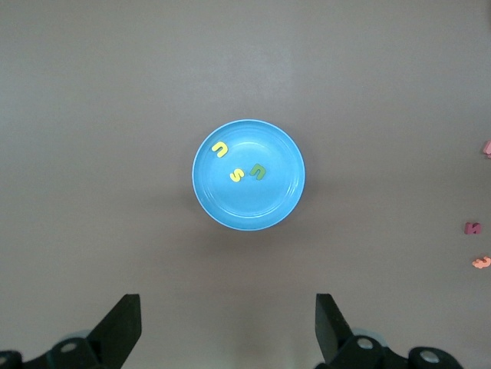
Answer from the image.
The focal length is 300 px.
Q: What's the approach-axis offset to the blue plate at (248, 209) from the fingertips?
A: 38.6 cm
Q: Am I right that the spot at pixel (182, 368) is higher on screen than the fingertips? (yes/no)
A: no
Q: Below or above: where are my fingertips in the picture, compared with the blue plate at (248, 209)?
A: below
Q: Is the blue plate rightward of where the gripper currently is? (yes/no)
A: yes
